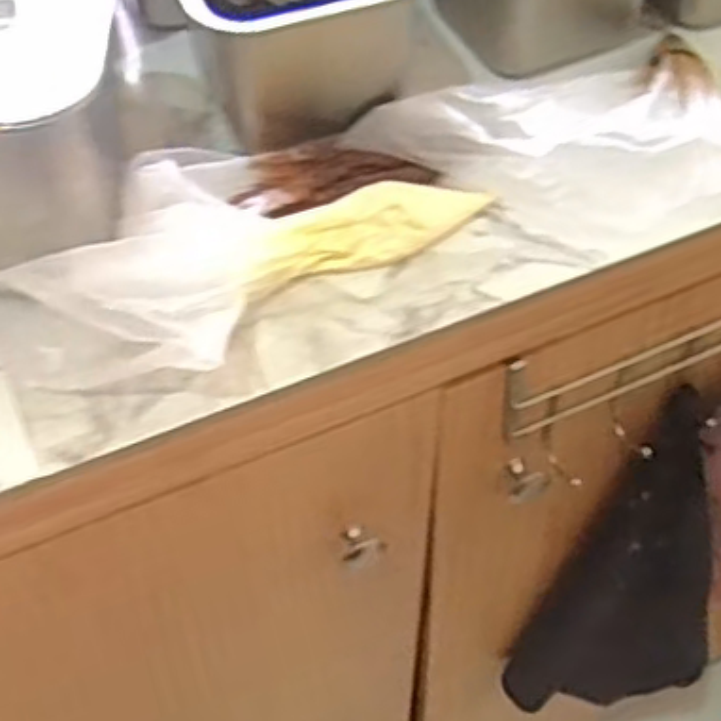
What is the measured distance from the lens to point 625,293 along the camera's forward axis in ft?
1.74

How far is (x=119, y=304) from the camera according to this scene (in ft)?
1.36

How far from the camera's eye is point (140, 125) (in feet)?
1.83

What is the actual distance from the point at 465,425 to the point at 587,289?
9.8 centimetres

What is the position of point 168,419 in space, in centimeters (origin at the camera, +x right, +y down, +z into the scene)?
(-7.9, 2.4, 44.0)

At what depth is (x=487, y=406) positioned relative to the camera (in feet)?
1.80

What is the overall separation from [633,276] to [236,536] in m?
0.23

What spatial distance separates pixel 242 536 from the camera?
52.9 centimetres

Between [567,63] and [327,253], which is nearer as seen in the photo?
[327,253]

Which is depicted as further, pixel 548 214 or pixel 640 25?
pixel 640 25

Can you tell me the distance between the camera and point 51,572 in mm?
482

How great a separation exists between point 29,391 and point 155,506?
78 millimetres

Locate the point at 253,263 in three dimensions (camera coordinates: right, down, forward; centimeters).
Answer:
(-4.7, -4.3, 46.7)

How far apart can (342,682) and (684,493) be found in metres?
0.27

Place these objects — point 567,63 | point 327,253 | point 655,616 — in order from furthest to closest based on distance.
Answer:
point 655,616 > point 567,63 > point 327,253

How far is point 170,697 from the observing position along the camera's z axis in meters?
0.63

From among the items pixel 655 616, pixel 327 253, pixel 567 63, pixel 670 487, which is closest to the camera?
pixel 327 253

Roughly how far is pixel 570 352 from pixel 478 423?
61 millimetres

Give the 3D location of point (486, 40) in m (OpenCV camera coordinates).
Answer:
(0.069, -0.175, 0.565)

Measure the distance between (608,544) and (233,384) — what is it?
14.08 inches

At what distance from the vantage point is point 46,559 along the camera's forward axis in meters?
0.47

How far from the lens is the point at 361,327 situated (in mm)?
464

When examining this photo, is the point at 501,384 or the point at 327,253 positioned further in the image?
the point at 501,384
